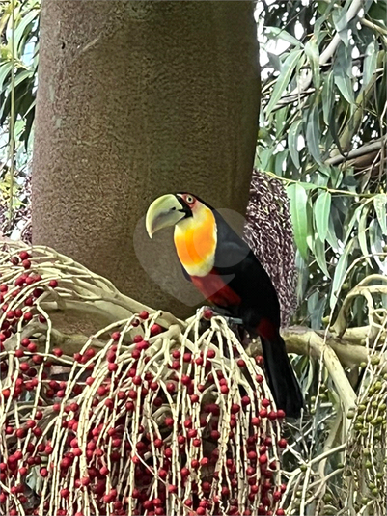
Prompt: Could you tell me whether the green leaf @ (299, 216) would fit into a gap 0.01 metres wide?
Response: no

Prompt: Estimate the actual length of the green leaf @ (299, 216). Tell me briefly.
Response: Approximately 0.12 metres.

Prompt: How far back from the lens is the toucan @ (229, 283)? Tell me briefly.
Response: Depth: 1.53 metres.

